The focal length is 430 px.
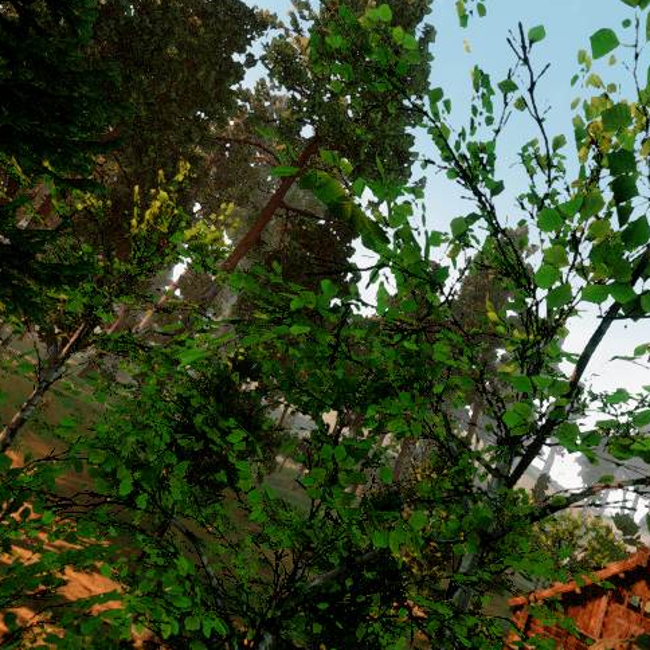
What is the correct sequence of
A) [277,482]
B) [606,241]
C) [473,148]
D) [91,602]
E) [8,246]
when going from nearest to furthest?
[91,602]
[606,241]
[473,148]
[8,246]
[277,482]

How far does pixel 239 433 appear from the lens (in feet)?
11.8

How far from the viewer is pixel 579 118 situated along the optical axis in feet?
26.8

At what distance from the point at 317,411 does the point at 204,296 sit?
3365cm

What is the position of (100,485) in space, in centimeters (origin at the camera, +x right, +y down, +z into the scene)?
(-199, 144, 394)

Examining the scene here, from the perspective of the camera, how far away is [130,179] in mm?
41724

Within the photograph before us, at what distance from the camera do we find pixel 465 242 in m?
10.2

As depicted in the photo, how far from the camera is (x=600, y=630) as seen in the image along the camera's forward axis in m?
17.6

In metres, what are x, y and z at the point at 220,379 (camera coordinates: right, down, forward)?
(-4.16, 2.24, 17.78)

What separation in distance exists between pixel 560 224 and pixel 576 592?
2071 centimetres

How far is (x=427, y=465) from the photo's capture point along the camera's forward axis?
3423cm

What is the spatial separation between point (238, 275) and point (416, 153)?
121ft

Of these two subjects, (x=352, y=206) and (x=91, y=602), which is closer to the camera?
(x=91, y=602)

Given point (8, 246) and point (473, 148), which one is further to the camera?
point (8, 246)

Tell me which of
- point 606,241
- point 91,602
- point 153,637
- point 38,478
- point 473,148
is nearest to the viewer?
point 91,602

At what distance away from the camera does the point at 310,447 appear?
53361mm

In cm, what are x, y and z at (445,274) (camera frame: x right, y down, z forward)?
(151, -62, 526)

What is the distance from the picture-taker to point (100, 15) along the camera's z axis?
2615 cm

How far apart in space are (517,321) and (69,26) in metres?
66.9

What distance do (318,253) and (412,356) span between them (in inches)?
1650

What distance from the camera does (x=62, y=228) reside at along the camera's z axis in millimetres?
8342

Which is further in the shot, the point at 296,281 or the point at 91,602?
the point at 296,281

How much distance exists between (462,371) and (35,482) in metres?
65.1
